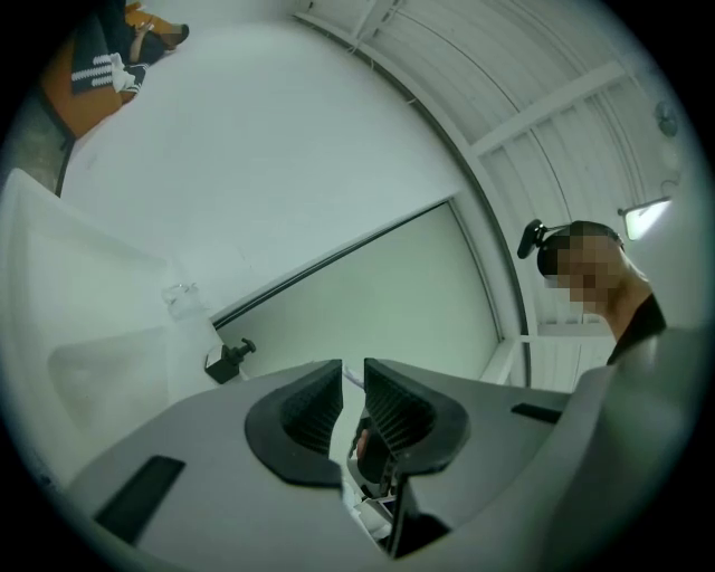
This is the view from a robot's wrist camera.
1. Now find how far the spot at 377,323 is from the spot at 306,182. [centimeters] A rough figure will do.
72 cm
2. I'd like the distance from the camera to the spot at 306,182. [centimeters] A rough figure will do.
59 cm
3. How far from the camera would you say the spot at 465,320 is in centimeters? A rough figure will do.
119 cm
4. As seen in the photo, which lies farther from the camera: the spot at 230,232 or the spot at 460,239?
the spot at 460,239
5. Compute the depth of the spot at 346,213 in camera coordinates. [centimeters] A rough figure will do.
64 cm
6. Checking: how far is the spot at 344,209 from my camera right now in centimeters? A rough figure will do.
64 cm
